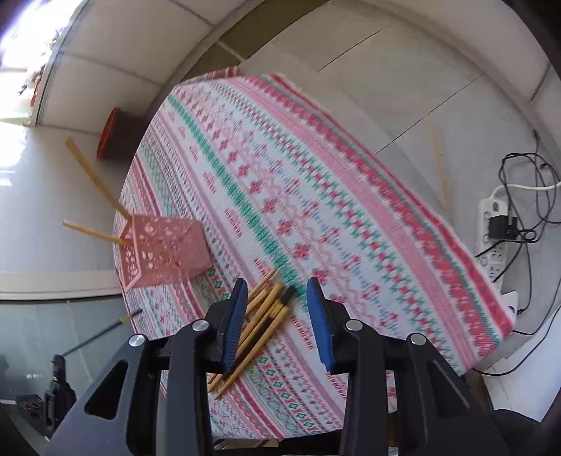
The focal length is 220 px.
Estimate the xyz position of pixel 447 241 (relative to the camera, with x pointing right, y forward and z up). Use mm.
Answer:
(152, 149, -8)

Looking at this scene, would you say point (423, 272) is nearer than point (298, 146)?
Yes

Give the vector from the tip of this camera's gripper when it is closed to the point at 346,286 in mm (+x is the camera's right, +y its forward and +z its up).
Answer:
(61, 52, -12)

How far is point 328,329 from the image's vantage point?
0.261ft

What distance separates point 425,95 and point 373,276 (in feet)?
1.534

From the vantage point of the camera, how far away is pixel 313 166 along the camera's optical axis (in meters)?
0.201

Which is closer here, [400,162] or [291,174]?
[291,174]

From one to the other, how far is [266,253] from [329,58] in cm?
59.3

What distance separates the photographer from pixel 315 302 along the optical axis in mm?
104

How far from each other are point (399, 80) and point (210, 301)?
0.609 metres

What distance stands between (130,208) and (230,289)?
1.262ft

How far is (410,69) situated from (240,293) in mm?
608

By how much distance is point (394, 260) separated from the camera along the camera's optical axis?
0.159m

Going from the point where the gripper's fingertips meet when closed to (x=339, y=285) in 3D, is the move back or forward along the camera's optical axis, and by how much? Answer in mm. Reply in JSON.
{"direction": "forward", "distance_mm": 56}

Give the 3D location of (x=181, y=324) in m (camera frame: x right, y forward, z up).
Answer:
(-0.163, 0.319, -0.158)

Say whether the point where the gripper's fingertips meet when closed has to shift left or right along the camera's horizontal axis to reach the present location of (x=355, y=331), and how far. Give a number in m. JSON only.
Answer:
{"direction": "right", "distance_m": 0.030}

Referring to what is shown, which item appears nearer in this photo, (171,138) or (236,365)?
(236,365)

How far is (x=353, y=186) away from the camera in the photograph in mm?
179

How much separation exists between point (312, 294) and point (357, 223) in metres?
0.093

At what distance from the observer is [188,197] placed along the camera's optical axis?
309mm

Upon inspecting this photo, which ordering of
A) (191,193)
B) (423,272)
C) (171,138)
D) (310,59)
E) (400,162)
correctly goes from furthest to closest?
(310,59) → (400,162) → (171,138) → (191,193) → (423,272)

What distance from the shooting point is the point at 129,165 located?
929mm

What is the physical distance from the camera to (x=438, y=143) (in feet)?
1.094

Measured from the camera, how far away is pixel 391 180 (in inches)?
7.09

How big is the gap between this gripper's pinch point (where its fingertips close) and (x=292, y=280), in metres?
0.084

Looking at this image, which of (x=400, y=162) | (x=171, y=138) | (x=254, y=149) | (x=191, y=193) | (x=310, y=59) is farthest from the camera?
(x=310, y=59)

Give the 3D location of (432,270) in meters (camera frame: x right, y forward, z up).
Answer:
(0.126, 0.141, -0.031)
